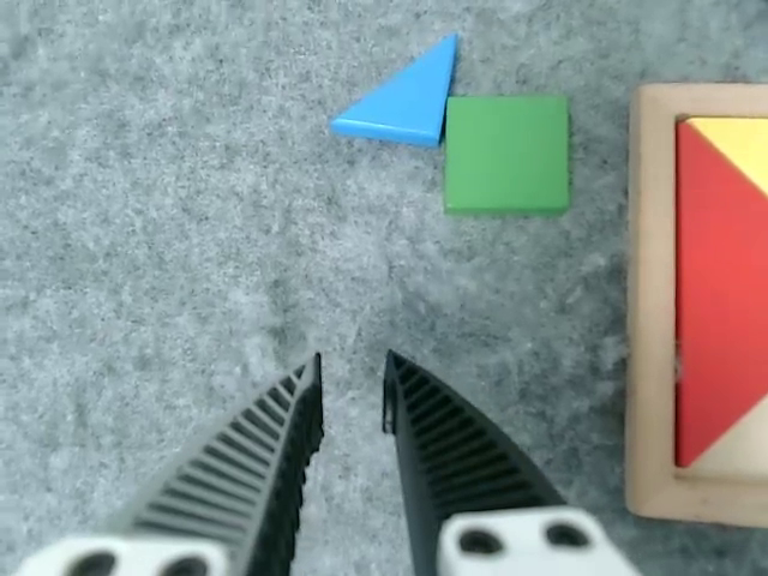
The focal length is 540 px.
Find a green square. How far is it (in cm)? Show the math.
Position in the image: (505, 141)
Endpoints: (447, 154), (568, 154)
Size in the image = 568 - 447 = 121 px
True size ≈ 3.0 cm
Distance from the camera = focal length · true size / size in the image = 540 · 3.0 / 121 = 13.4 cm
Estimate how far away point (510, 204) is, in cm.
13.8
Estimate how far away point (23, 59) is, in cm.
15.8
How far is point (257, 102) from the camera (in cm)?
15.2
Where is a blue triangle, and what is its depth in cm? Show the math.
Position in the image: (403, 111)
Endpoints: (391, 78), (438, 143)
Size in the image = √((438 - 391)² + (143 - 78)²) = 80 px
True size ≈ 2.2 cm
Distance from the camera = focal length · true size / size in the image = 540 · 2.2 / 80 = 14.8 cm
